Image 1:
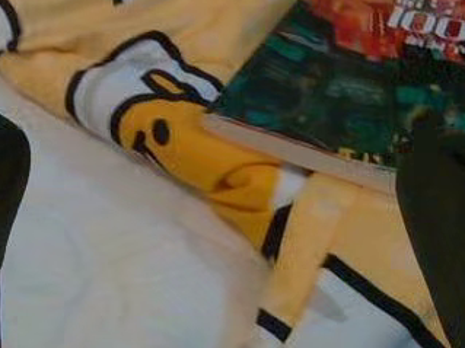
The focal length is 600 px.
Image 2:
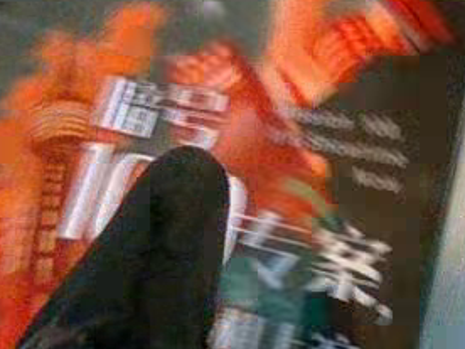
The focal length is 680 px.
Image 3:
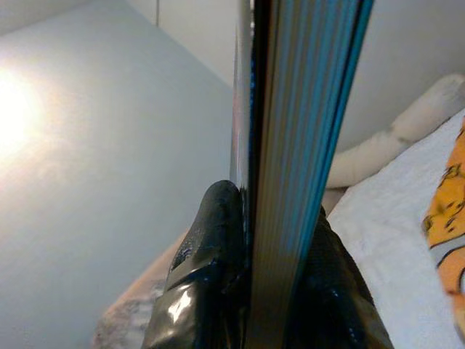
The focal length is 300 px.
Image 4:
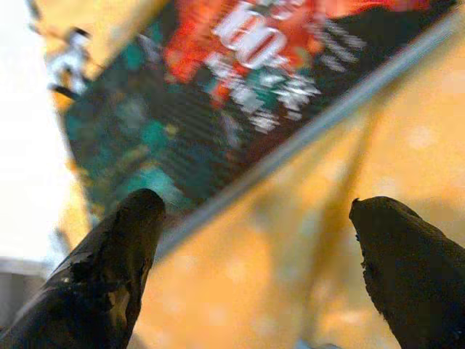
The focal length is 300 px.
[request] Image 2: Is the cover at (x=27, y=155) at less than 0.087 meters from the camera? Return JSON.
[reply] {"value": false}
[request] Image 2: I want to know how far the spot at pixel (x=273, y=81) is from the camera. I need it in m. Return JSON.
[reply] {"value_m": 0.163}
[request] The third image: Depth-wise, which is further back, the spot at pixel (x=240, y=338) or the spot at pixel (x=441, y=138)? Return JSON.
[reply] {"value": "spot at pixel (x=441, y=138)"}
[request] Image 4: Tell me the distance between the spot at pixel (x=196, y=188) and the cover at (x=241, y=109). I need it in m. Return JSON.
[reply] {"value_m": 0.046}
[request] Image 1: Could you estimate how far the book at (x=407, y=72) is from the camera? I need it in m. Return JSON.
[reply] {"value_m": 0.291}
